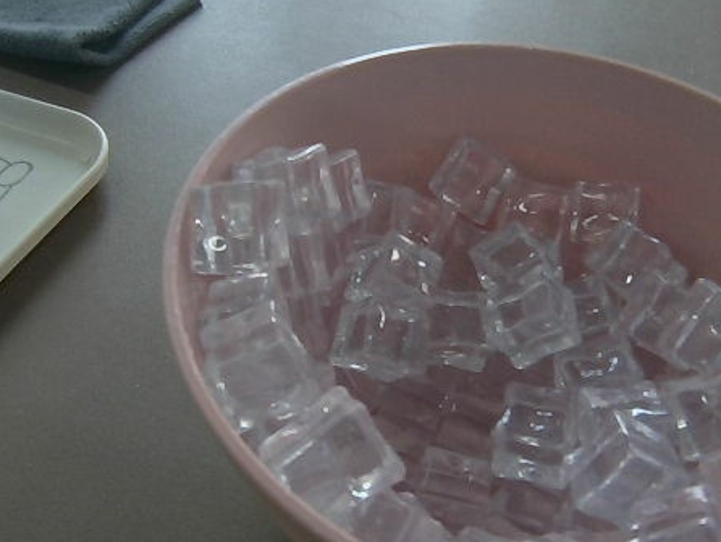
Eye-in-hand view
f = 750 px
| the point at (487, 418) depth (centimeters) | 24.5 |
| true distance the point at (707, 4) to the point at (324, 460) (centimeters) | 47.0 |
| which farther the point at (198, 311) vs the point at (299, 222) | point at (299, 222) |
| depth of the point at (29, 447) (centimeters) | 25.3 |
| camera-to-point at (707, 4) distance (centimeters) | 50.7 |
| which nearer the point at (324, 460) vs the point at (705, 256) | point at (324, 460) |
